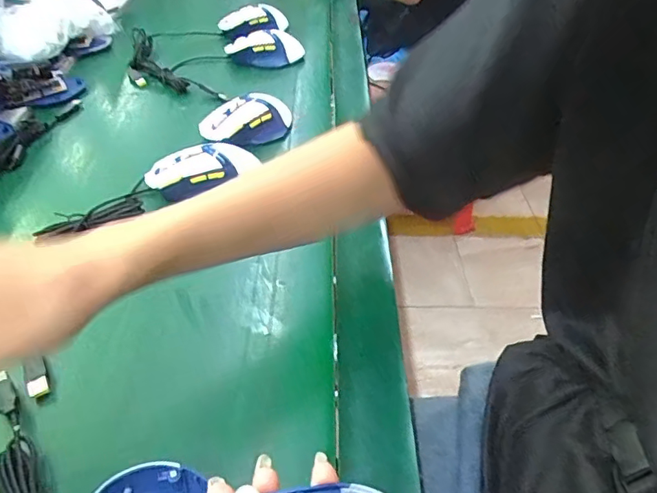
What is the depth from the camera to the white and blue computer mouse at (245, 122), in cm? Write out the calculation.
Edge pixels: (198, 129), (291, 112)
Real span parallel to the image plane ≈ 11.8 cm
Apparent span = √((291 − 198)² + (129 − 112)²) = 95 px
Focal length ≈ 500 px
Distance = focal length × real span / apparent span = 500 × 11.8 / 95 = 62.1 cm
